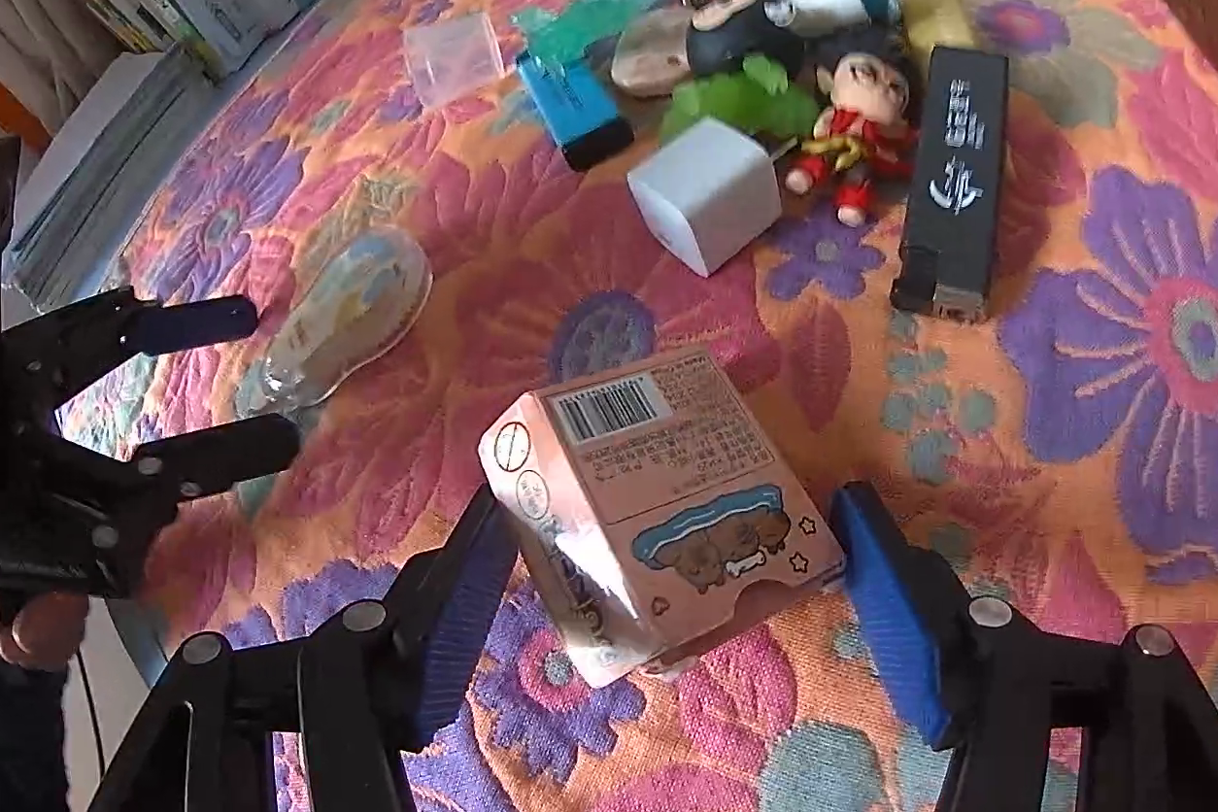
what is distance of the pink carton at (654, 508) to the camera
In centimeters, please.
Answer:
It's roughly 9.6 cm from the lens.
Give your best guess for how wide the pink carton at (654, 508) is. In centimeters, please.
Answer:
Somewhere near 5.0 cm.
